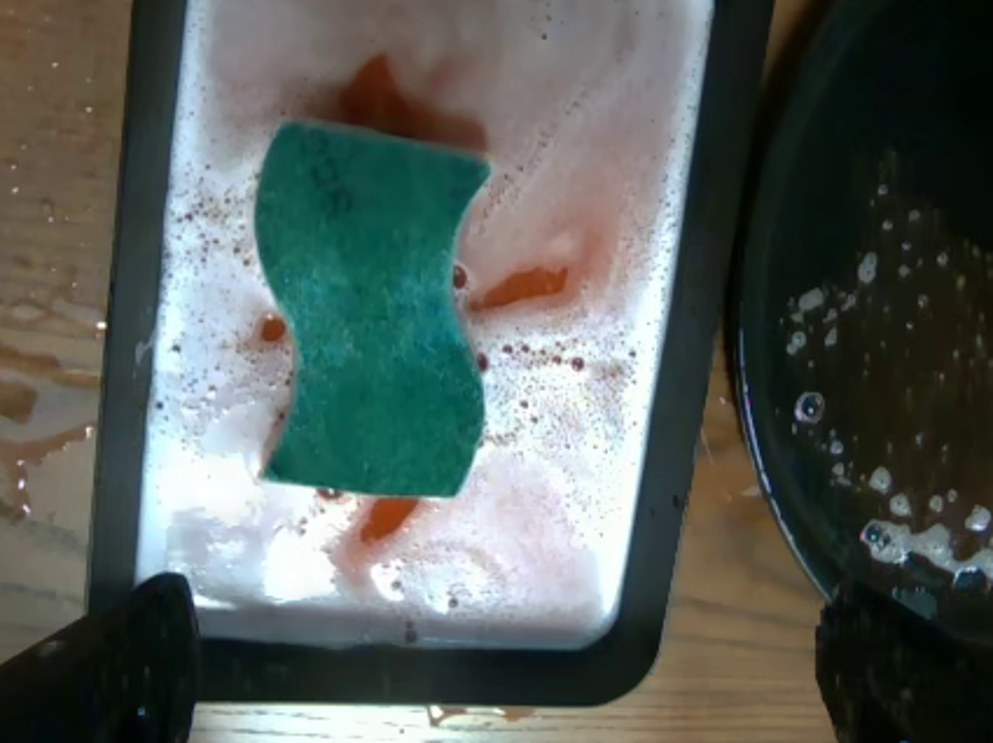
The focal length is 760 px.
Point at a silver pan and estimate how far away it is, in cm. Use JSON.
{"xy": [739, 162], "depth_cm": 27.8}
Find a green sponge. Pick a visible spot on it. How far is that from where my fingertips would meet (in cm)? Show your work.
Where the fingertips would meet: at (504, 617), depth ≈ 9.5 cm
Green sponge: at (370, 314), depth ≈ 24.1 cm
Ahead = object depth - fingertip depth = 24.1 - 9.5 = 14.6 cm
Right of the fingertips ≈ -4.4 cm
Down from the fingertips ≈ -4.5 cm
Distance = √(ahead² + right² + down²) = √(14.6² + (-4.4)² + (-4.5)²) = 15.9 cm
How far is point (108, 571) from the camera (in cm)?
24.8
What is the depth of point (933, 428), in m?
0.318
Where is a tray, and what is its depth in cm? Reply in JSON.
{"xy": [648, 489], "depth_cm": 28.5}
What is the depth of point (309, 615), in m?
0.273
